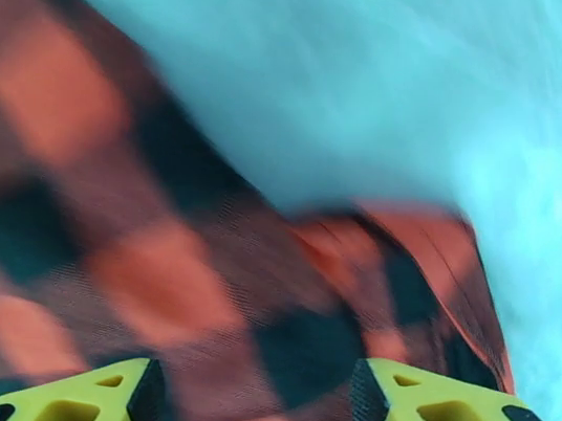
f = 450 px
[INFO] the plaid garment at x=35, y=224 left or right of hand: left
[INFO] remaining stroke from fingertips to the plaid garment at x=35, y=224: 2.5 in
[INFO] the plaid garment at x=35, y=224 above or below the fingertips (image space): above
